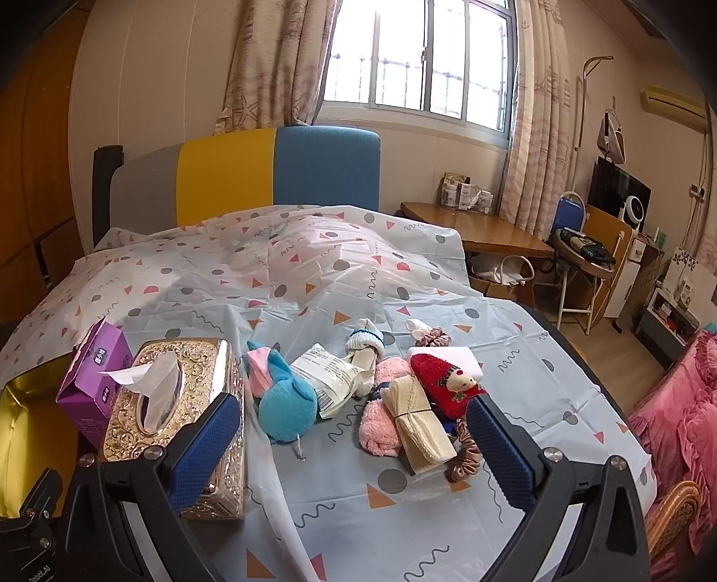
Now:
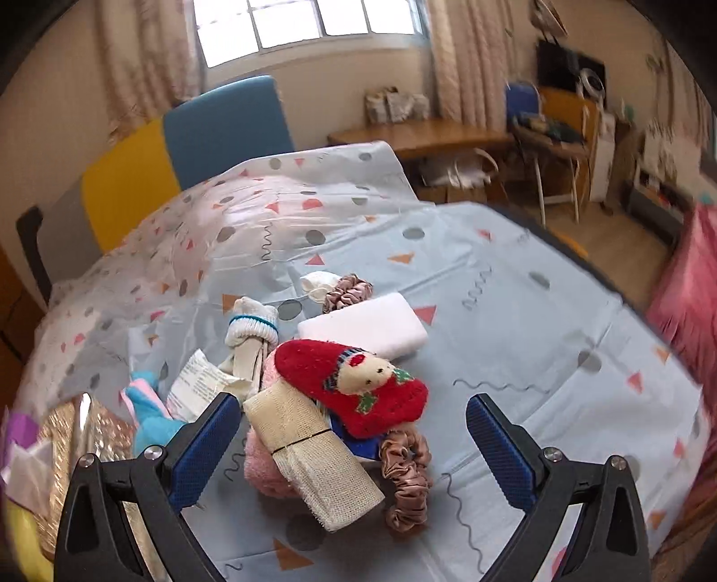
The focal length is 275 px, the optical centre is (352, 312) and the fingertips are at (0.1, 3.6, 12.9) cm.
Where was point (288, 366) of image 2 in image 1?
[421, 367]
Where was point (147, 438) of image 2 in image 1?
[298, 391]
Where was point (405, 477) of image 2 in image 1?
[473, 441]
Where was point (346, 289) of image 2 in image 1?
[437, 336]
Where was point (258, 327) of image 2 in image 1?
[378, 342]
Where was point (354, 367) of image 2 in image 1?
[458, 375]
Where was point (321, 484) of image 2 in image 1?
[433, 435]
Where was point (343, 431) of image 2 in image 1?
[439, 413]
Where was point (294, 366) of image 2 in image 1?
[425, 367]
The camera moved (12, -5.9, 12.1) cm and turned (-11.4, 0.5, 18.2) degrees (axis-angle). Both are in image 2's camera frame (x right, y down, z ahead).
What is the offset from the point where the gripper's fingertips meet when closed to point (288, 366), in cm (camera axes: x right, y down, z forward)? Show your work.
In image 1: (421, 367)
Lens distortion: small
Corrected for the turn = (421, 367) rotated by (11.4, -0.5, -18.2) degrees = (423, 289)
Shift in x = 423 - 288 = 135 px
Pixels from centre = 423 - 352 = 71 px
Depth = (focal length * move right - pixels from centre * move ahead) / shift = (275 * 12 - 71 * 12.1) / 135 = (3300 - 859.1) / 135 = 2440.9 / 135 = 18.1 cm
Right of the camera ≈ -4.3 cm
Down from the camera ≈ 3.7 cm
From the fingertips = (right, down, depth) - fingertips = (-4.3, 3.7, 18.1) - (0.1, 3.6, 12.9) = (-4.4, 0.1, 5.2) cm
Would closing now pinch that exact spot? no
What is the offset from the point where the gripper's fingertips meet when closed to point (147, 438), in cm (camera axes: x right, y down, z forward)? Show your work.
In image 1: (298, 391)
Lens distortion: too large to triangulate
Estimated depth ≈ 15.6 cm
Right of the camera ≈ -16.3 cm
Down from the camera ≈ 10.0 cm
From the fingertips = (right, down, depth) - fingertips = (-16.3, 10.0, 15.6) - (0.1, 3.6, 12.9) = (-16.4, 6.4, 2.7) cm
Would closing now pinch that exact spot? no
